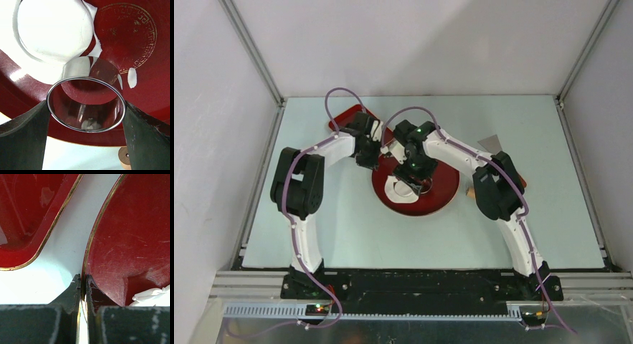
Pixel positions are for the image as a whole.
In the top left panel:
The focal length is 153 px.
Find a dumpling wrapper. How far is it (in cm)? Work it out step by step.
Location: (54, 28)
Opposite edges: (18, 32), (93, 32)
Span in pixels = 93 - 18 = 75 px
Physical span ≈ 6.4 cm
Distance from the camera = focal length · physical span / span in pixels = 153 · 6.4 / 75 = 13.1 cm
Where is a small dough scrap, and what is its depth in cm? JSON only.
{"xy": [131, 77], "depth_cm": 16.7}
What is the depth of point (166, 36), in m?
0.14
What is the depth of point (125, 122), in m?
0.14
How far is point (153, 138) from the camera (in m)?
0.08
